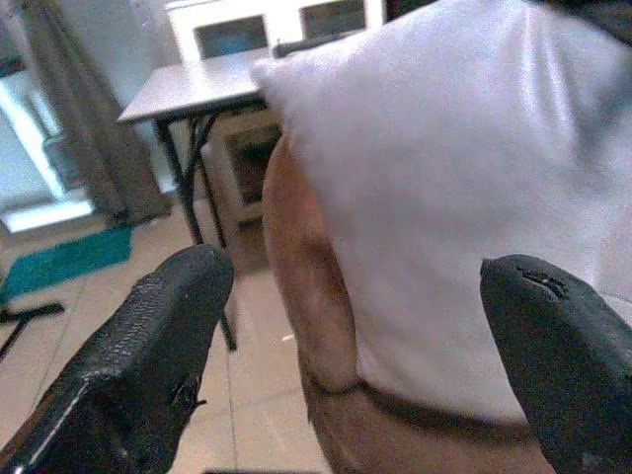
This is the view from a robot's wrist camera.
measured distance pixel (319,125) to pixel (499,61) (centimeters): 12.3
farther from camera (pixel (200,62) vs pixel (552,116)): pixel (200,62)
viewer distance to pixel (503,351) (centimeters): 9.2
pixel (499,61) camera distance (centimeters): 23.8
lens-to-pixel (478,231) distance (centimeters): 27.2
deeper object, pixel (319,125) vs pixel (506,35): pixel (319,125)
